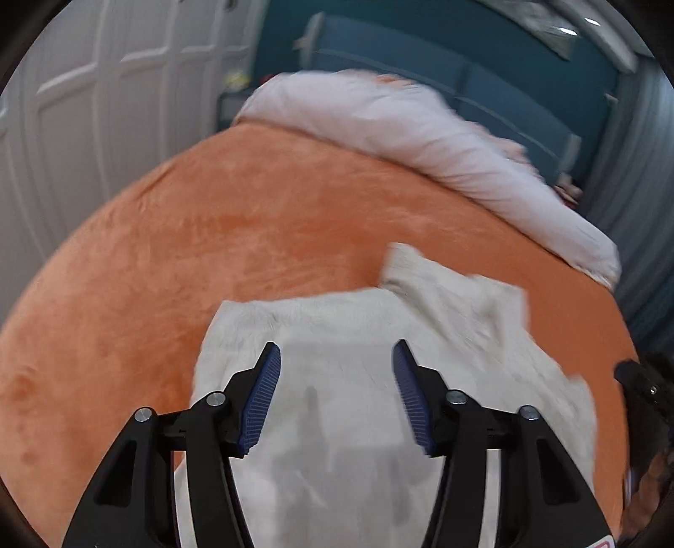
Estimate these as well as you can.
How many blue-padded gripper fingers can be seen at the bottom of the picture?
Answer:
There are two blue-padded gripper fingers.
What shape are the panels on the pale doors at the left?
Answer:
Rectangular
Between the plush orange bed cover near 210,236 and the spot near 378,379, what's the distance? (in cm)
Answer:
28.2
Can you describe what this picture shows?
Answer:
A black gripper reaches over a white piece of fabric lying on a bed with an orange cover, with a pale rolled-back duvet and a blue headboard behind it.
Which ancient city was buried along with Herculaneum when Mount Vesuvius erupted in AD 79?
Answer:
Pompeii
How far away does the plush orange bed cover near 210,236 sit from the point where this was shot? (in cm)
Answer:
32.8
